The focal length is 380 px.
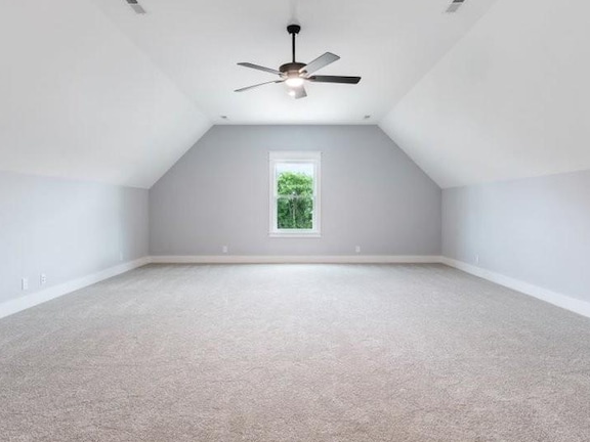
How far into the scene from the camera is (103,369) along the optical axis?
8.26 feet

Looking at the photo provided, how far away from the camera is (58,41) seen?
10.3ft

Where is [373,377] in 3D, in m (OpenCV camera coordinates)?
(0.50, 1.00, 2.46)

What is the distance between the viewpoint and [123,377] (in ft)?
7.91

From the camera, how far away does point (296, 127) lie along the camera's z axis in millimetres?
7863

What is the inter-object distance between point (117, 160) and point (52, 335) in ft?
10.3

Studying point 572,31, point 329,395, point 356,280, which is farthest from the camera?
point 356,280

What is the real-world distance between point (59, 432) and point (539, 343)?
11.1ft

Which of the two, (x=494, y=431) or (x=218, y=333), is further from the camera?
(x=218, y=333)

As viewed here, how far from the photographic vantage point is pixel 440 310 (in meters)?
4.16

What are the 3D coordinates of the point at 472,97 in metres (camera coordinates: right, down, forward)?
(2.08, -1.45, 4.59)

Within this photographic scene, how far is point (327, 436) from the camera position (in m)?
1.81

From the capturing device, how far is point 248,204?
7840mm

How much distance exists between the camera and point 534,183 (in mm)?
5019

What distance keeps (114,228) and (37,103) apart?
316cm

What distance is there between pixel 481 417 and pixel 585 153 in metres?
3.21

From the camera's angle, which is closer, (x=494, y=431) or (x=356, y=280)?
(x=494, y=431)

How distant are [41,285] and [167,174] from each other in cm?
376

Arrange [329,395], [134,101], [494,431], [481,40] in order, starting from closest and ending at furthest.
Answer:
[494,431]
[329,395]
[481,40]
[134,101]

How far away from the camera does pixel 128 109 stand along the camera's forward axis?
485cm

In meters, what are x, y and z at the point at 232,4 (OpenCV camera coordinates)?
(-0.54, -1.85, 3.30)

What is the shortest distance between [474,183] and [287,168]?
11.5ft

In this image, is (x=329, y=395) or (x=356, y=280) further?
(x=356, y=280)
